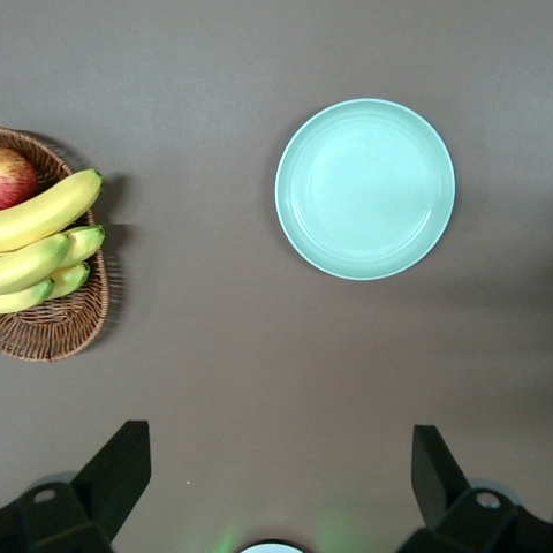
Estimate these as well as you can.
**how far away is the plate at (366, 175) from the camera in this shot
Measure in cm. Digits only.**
50.9

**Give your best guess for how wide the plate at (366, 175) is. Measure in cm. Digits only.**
19.8

